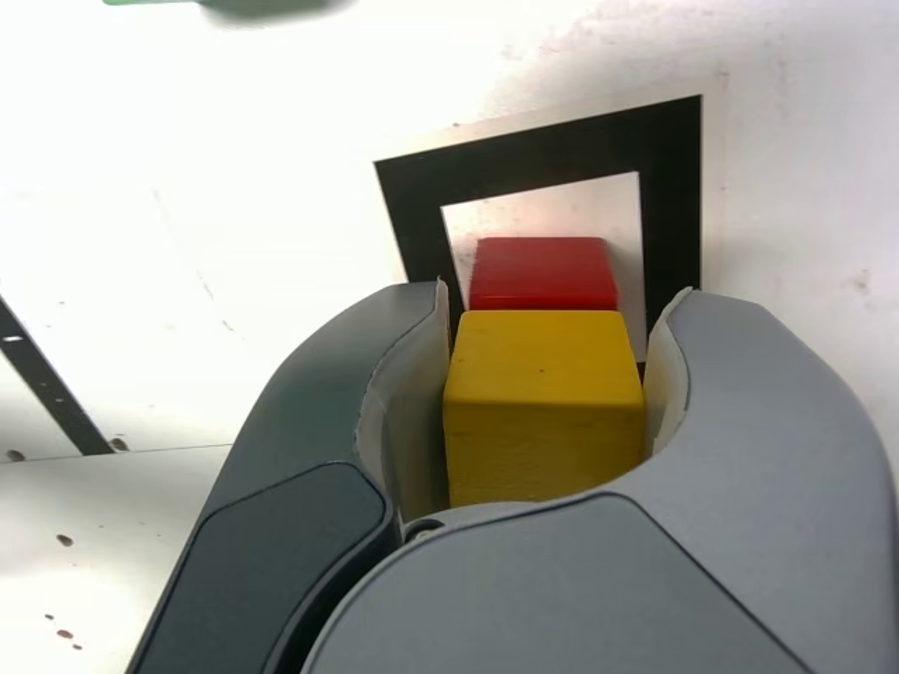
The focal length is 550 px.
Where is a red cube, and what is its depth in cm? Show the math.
Location: (541, 274)
Edge pixels: (472, 273), (613, 273)
Size in pixels = 613 - 472 = 141 px
Actual size ≈ 3.9 cm
Distance from the camera = focal length · actual size / size in pixels = 550 · 3.9 / 141 = 15.2 cm
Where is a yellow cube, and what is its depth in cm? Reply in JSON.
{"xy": [541, 405], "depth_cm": 10.7}
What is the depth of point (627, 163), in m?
0.16
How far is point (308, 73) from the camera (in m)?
0.16
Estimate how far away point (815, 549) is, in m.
0.05
